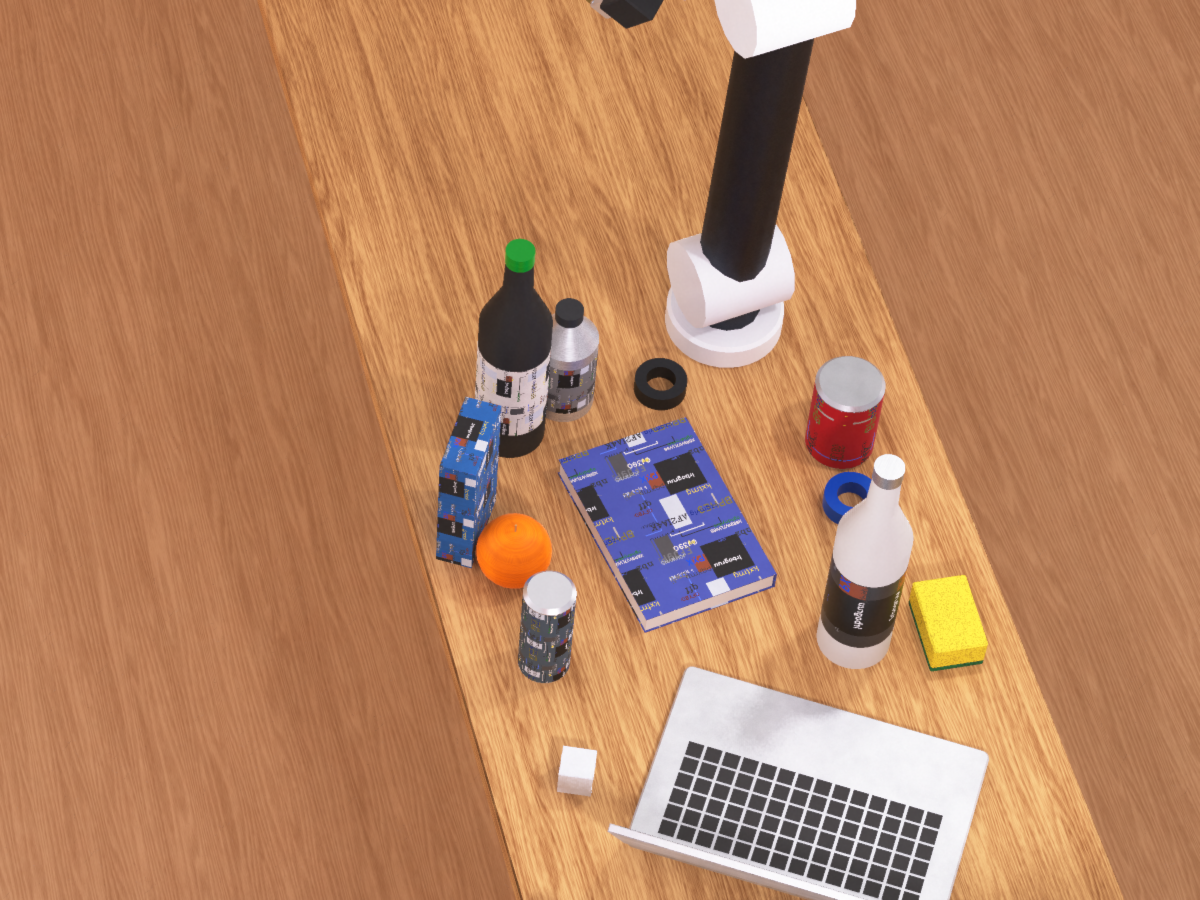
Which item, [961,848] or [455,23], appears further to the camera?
[455,23]

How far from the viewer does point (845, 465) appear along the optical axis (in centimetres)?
375.1

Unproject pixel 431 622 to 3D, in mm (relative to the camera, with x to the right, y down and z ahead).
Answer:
(-213, 218, 4471)

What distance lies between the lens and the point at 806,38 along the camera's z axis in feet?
11.18

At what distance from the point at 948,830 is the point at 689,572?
1.264ft

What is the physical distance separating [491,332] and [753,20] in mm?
451

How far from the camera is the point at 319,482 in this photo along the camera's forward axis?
4.59 meters

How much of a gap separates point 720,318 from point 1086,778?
0.96 m

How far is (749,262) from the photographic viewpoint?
3.72 m

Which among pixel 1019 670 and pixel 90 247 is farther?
pixel 90 247

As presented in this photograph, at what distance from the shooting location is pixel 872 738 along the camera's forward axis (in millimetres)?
3551

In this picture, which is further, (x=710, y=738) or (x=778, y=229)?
(x=778, y=229)

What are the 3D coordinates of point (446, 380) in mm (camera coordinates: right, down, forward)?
(-165, -75, 3800)

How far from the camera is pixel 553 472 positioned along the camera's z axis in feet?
12.26

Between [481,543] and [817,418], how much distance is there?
0.39 meters

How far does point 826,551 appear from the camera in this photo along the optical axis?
12.129 ft

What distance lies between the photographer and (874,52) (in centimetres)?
509.4
